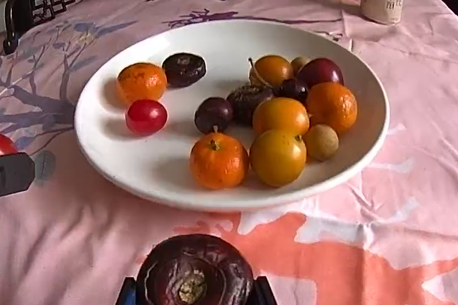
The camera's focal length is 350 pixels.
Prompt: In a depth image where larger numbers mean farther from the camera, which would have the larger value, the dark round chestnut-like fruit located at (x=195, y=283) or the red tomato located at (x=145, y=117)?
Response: The red tomato

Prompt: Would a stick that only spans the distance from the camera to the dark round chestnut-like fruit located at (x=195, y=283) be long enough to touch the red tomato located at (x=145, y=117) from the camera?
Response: No

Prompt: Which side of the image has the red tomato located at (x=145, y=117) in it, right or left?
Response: Left

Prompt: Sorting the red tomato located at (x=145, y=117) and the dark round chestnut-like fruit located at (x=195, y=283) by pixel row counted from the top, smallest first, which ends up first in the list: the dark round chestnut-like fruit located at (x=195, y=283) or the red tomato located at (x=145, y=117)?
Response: The red tomato

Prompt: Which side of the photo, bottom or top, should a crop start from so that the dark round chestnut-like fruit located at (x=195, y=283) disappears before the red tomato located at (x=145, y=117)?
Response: Bottom

